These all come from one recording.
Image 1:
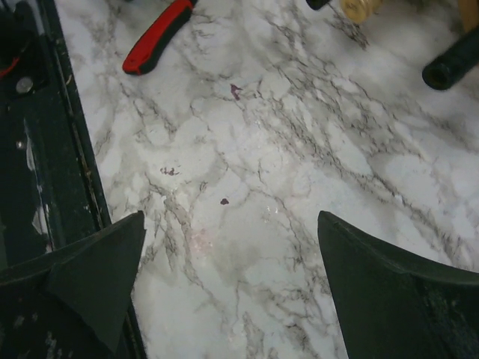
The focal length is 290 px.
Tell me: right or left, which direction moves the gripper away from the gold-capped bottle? Left.
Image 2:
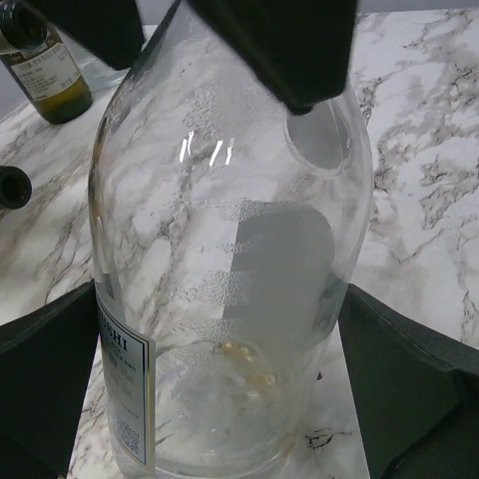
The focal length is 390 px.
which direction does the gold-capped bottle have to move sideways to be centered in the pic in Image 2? Right.
